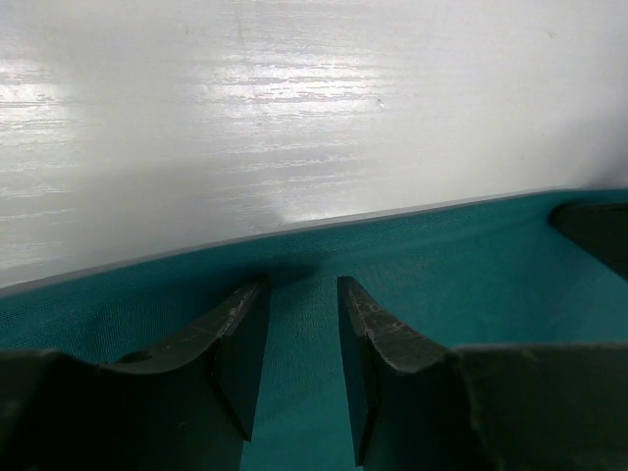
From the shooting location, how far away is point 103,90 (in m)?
0.110

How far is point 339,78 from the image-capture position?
0.139m

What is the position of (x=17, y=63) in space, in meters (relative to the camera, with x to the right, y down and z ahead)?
(-0.078, -0.047, 0.100)

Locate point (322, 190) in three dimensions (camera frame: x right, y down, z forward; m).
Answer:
(0.002, -0.020, 0.151)

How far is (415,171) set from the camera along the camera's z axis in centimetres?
16.7

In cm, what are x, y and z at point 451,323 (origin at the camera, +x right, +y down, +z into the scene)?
(7.4, 4.5, 20.8)

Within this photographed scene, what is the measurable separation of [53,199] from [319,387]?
5.29 inches

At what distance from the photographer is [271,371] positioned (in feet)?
0.551

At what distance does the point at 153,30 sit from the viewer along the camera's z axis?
0.110 metres

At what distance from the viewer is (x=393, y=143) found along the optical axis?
0.518ft

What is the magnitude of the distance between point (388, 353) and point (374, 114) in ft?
0.344

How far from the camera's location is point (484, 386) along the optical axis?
33 mm

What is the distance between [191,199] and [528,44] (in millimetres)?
162

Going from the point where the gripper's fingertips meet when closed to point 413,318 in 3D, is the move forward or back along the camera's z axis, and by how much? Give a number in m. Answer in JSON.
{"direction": "forward", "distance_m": 0.045}

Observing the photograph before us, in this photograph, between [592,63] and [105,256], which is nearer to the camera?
[105,256]

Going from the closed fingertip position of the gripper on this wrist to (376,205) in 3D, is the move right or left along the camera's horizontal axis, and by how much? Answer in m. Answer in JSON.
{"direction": "right", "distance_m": 0.031}

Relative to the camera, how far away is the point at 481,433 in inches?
1.30

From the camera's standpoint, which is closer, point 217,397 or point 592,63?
point 217,397

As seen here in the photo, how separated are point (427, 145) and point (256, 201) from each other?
0.259 ft

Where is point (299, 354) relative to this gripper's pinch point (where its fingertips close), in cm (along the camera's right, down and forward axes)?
(-0.2, 3.5, 2.2)

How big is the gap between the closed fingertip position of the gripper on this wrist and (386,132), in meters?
0.069

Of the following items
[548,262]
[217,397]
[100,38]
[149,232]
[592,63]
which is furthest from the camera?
[548,262]

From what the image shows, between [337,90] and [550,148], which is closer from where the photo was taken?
[337,90]

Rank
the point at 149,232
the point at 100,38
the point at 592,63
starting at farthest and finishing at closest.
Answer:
the point at 592,63, the point at 149,232, the point at 100,38

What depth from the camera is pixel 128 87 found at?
0.112 meters

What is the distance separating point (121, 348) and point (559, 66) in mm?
228

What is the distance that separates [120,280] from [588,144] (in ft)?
0.796
